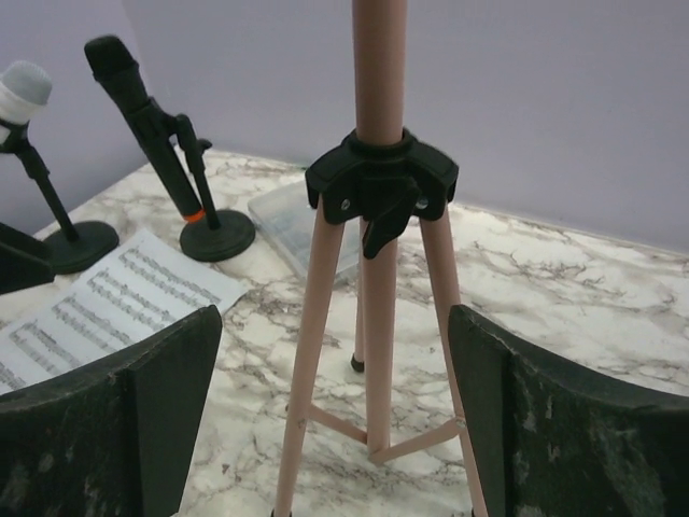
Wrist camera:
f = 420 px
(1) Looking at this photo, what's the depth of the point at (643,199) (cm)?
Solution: 56.9cm.
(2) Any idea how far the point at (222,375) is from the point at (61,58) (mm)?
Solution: 604mm.
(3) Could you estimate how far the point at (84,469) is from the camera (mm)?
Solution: 75mm.
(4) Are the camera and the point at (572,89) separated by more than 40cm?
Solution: Yes.
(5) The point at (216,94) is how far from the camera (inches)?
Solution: 31.2in.
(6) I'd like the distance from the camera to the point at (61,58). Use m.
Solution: 0.682m.
